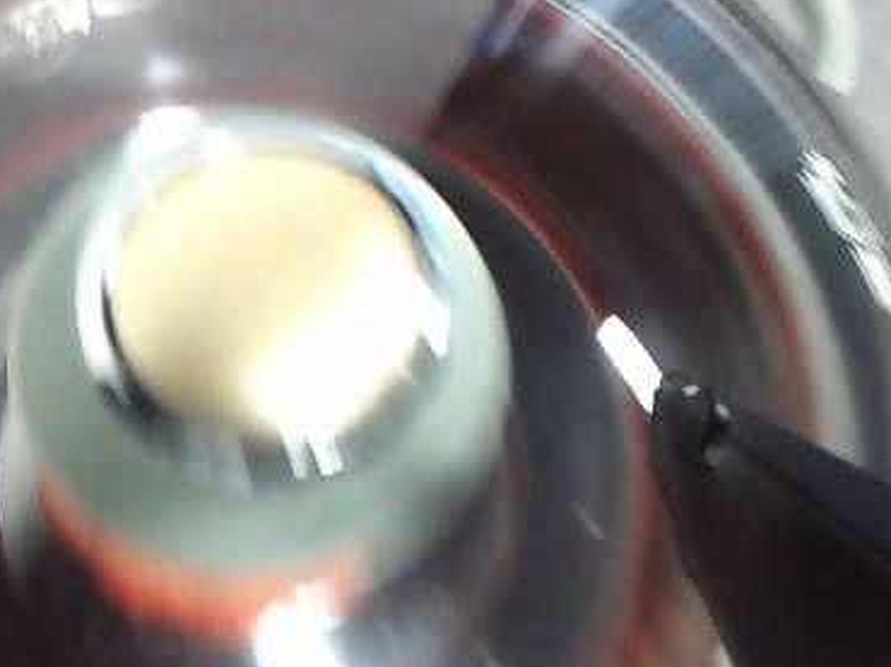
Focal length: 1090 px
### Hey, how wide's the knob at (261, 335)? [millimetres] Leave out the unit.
39

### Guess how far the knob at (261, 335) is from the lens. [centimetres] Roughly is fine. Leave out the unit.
14

